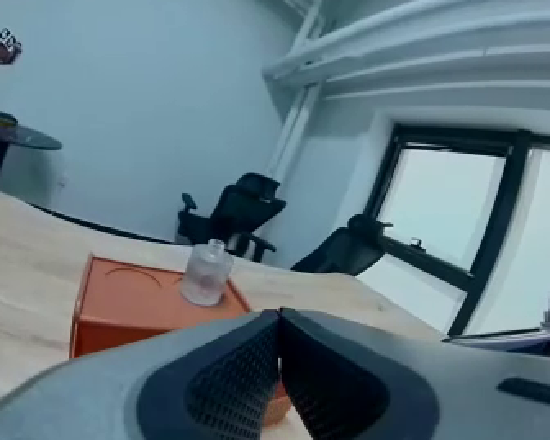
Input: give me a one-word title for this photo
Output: workspace
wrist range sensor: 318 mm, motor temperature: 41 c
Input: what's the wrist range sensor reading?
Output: 318 mm
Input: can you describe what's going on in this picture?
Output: a gripper with dark, textured fingers is pointed across a light wooden table, where a clear bottle sits on an orange box. behind the table there are black office chairs, a pale wall with white pipes, and dark-framed windows. the whole view is tilted.
Input: checking depth order, the box @ 131,303 or the surface at 226,51 nearer the camera?
Output: The box @ 131,303
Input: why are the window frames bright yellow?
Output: they're not yellow, they're dark
Input: I need to know which of the surface at 128,283 and the surface at 179,85 is farther from the camera.
Output: The surface at 179,85
Input: Between the surface at 149,236 and the surface at 323,255, which is at greater depth?
Output: The surface at 149,236
